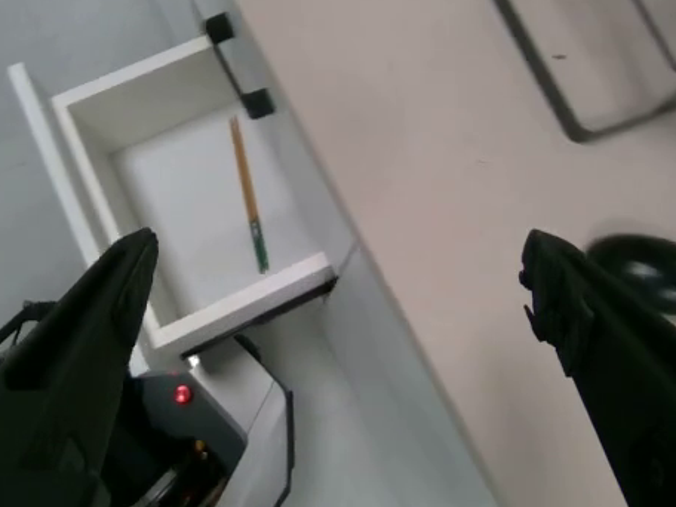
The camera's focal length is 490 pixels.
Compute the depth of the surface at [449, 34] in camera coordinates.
The distance between the lens and the surface at [449, 34] is 287 millimeters.

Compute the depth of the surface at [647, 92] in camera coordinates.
The distance between the lens and the surface at [647, 92] is 287 millimeters.

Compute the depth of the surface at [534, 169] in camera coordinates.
The distance between the lens and the surface at [534, 169] is 274 millimeters.

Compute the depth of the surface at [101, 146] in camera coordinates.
The distance between the lens and the surface at [101, 146] is 648 millimeters.

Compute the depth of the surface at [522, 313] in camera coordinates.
The distance between the lens and the surface at [522, 313] is 255 millimeters.

